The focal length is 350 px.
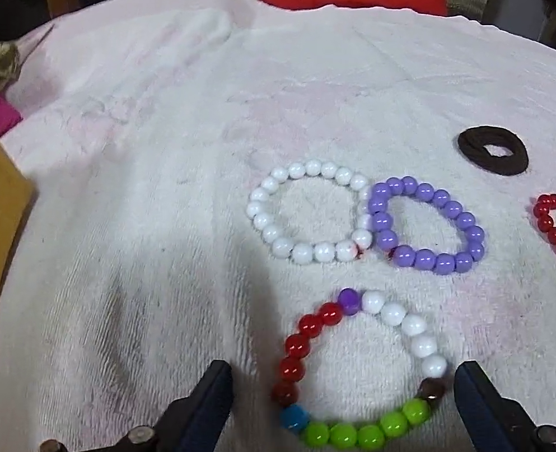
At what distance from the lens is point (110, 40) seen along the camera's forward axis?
1.376ft

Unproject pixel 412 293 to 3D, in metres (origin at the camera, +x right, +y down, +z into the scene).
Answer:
(0.054, 0.027, 0.130)

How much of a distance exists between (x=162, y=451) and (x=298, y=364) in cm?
6.1

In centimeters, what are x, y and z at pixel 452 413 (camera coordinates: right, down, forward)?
(6.0, 6.5, 9.6)

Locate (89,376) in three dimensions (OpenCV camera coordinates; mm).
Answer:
(-86, 60, 123)

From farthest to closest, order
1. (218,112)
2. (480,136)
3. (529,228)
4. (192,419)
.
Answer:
(218,112)
(480,136)
(529,228)
(192,419)

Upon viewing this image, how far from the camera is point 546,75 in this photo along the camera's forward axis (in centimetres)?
30.6

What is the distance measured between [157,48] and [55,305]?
0.37 m

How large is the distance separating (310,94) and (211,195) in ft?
0.37

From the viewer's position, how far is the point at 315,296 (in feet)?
0.45

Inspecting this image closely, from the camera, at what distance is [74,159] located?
0.769ft

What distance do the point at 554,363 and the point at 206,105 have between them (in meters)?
0.27

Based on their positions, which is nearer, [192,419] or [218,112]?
[192,419]

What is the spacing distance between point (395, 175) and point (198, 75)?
0.22 meters

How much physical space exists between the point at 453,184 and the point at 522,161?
0.06 meters

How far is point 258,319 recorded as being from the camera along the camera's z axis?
0.13 meters

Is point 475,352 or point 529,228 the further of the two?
point 529,228

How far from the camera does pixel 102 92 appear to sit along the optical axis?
329 mm

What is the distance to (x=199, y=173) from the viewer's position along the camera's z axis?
0.20 meters

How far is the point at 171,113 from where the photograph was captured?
0.25 meters

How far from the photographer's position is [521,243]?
0.456 ft

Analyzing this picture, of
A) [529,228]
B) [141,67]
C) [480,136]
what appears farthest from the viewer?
[141,67]

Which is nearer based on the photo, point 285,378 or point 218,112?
point 285,378
